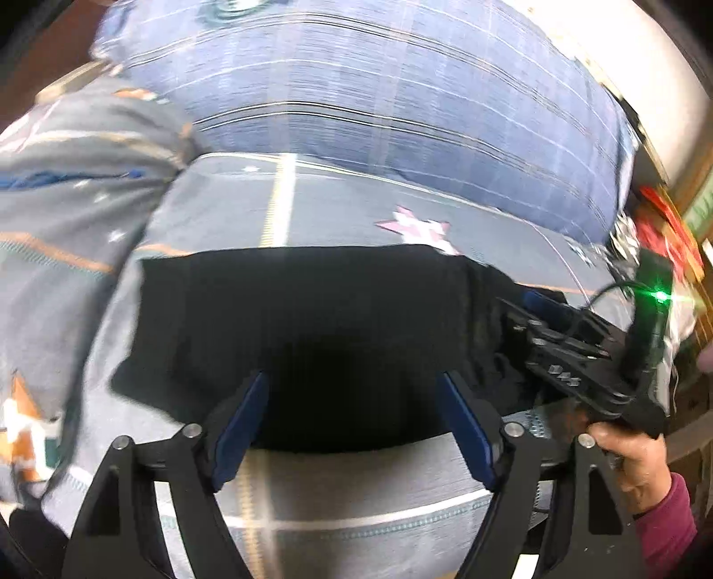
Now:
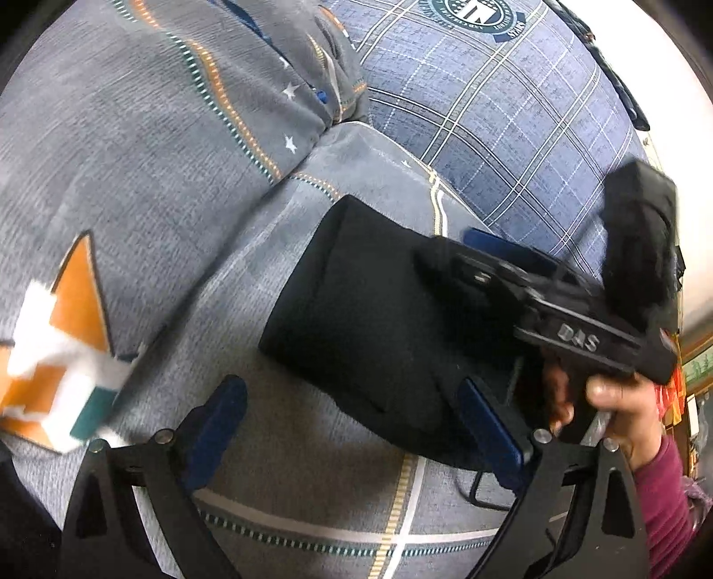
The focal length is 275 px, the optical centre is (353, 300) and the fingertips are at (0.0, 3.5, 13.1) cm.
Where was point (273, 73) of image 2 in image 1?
[79, 196]
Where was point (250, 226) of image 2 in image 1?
[103, 314]
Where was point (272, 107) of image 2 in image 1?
[87, 223]
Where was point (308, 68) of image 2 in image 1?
[111, 162]
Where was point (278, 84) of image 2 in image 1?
[86, 202]
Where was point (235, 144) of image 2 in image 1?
[69, 273]
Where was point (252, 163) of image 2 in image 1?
[85, 276]
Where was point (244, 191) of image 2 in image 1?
[83, 299]
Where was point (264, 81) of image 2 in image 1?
[74, 210]
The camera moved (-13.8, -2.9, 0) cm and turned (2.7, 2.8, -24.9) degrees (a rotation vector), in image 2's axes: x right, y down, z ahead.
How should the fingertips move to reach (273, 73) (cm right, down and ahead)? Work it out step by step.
In image 1: (79, 196)
Lens distortion: too large to triangulate
Estimated depth ≈ 13.2 cm
Right of the camera ≈ -5.4 cm
Down from the camera ≈ -15.4 cm
From the fingertips = (right, down, depth) − fingertips = (-5.4, -15.4, 13.2) − (0.0, 3.5, 13.1) = (-5.4, -18.9, 0.1) cm
Between the fingers? no
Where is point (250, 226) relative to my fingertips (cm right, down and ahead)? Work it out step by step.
In image 1: (103, 314)
Lens distortion: too large to triangulate
Estimated depth ≈ 14.2 cm
Right of the camera ≈ -5.8 cm
Down from the camera ≈ -4.1 cm
From the fingertips = (right, down, depth) − fingertips = (-5.8, -4.1, 14.2) − (0.0, 3.5, 13.1) = (-5.8, -7.6, 1.1) cm
Between the fingers? no
